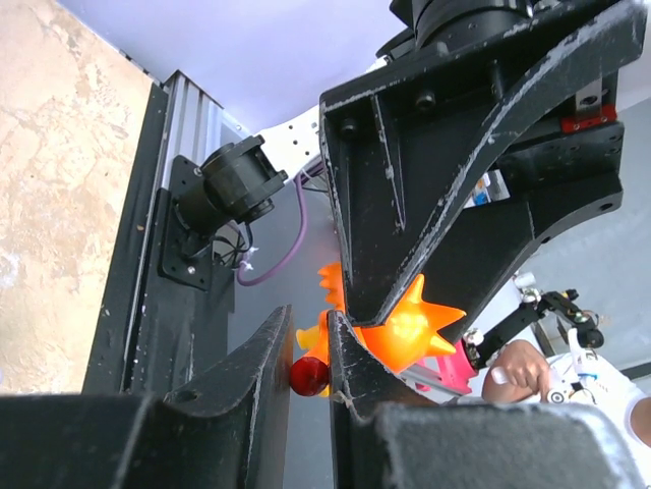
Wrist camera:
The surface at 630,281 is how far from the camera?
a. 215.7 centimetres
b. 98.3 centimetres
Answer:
a.
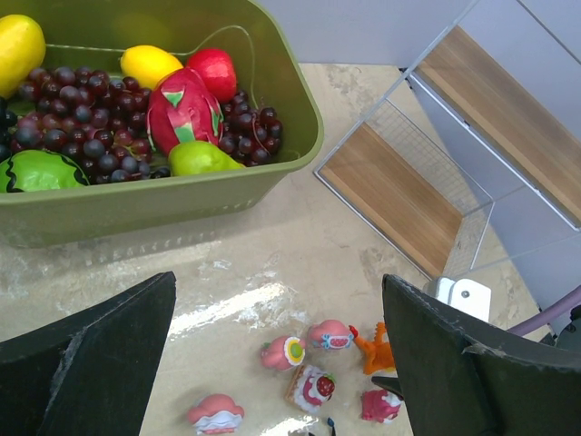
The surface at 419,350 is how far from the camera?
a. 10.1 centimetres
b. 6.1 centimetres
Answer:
a.
